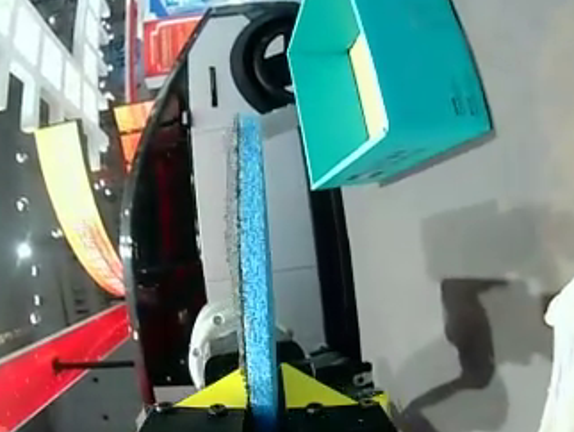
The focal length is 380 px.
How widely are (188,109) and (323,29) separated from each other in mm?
2189

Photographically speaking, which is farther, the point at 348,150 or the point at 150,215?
the point at 150,215

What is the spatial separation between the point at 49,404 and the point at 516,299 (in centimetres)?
751.7

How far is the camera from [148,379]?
254.0 centimetres

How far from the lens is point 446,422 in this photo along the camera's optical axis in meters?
0.522

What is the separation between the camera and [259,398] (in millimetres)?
93

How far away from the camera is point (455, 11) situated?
392mm

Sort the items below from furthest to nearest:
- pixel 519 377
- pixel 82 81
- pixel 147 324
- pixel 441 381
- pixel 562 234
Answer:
pixel 82 81 > pixel 147 324 > pixel 441 381 > pixel 519 377 > pixel 562 234

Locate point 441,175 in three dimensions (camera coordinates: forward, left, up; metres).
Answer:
(0.511, -0.222, 0.059)

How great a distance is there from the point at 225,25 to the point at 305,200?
1551 mm

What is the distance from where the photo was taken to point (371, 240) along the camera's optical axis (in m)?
0.826

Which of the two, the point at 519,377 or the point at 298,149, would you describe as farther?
the point at 298,149

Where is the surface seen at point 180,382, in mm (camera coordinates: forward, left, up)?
(2601, 799, -1268)

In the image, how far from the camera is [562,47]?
0.249m

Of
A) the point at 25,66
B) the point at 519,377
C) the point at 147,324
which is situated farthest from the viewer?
the point at 25,66

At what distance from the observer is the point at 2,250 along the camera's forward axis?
5.150 metres

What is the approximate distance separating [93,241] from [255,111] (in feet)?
15.936

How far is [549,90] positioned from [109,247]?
22.546ft

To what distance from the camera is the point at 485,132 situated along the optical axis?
1.272 feet

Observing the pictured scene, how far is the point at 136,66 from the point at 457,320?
24.327 ft

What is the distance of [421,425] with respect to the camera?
0.612 meters

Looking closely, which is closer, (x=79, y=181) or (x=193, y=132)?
(x=193, y=132)

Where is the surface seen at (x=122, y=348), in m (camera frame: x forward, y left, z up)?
(6.640, 3.243, -2.614)
